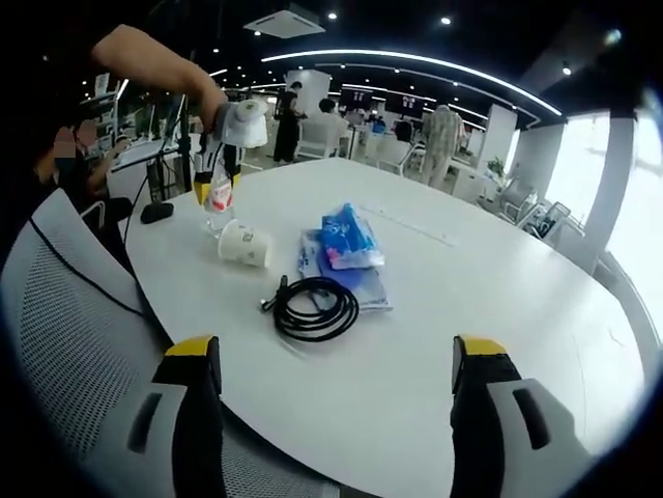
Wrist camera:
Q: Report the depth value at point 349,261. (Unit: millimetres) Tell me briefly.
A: The camera is 356 mm from point 349,261.
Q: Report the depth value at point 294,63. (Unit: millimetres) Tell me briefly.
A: The camera is 4403 mm from point 294,63.
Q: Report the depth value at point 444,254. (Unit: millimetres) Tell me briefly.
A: The camera is 484 mm from point 444,254.
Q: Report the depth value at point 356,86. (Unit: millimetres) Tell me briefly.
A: The camera is 4815 mm from point 356,86.
